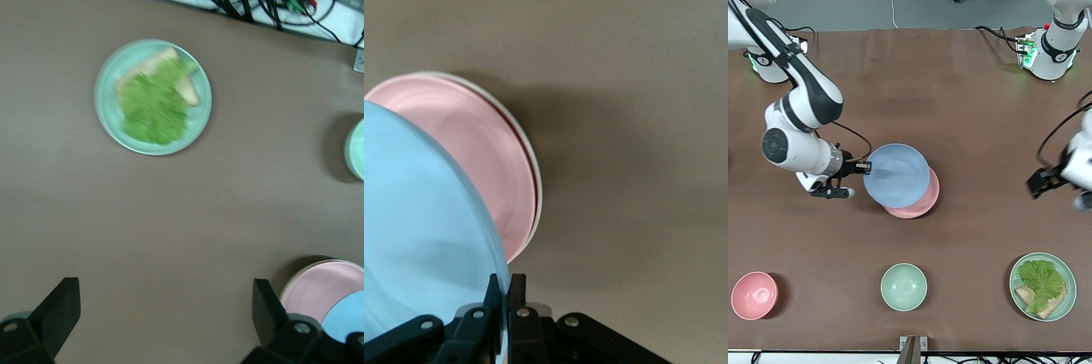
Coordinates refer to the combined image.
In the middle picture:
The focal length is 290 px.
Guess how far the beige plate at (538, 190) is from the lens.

Roughly 25.4 centimetres.

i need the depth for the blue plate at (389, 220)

Roughly 20.2 centimetres.

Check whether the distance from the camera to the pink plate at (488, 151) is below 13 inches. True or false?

True.

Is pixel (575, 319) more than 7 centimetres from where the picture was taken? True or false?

True.

